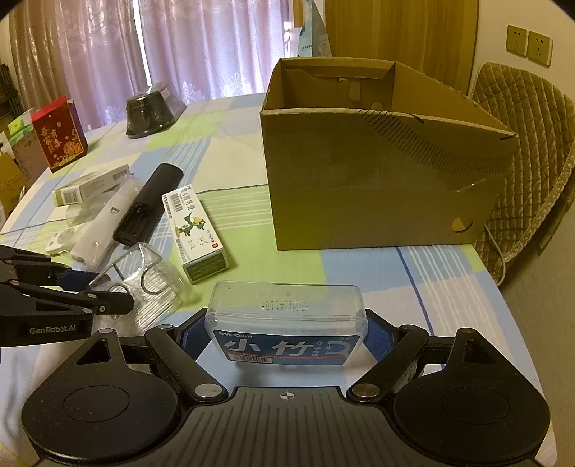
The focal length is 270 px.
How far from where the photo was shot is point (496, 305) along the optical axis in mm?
185

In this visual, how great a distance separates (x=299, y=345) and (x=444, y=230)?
0.187 m

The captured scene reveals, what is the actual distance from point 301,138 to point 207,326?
128mm

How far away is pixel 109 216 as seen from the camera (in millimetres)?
267

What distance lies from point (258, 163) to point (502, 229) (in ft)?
2.025

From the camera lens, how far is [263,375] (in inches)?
6.60

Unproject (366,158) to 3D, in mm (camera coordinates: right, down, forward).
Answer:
(55, -63, 175)

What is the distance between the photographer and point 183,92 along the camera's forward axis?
1.273 metres

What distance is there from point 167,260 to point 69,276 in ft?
0.331

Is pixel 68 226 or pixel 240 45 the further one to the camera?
pixel 240 45

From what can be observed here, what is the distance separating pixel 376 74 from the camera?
38.4 centimetres

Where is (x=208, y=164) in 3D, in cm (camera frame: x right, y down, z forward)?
(-11.8, -12.5, 37.3)

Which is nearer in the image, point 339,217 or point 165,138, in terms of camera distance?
point 339,217

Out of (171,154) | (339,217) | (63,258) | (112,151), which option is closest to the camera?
(339,217)

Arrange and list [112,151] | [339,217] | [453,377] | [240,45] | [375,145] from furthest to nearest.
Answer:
[240,45] > [112,151] > [339,217] > [375,145] > [453,377]

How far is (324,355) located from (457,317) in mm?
135

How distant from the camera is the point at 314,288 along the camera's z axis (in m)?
0.126

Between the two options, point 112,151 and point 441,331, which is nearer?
point 441,331

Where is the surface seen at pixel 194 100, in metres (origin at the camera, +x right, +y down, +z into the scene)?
(-0.538, -0.858, 1.316)

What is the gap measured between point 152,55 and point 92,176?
1.320m

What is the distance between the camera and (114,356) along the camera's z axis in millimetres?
62

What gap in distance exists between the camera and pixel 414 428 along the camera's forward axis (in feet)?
0.135

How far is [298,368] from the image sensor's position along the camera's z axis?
169 millimetres
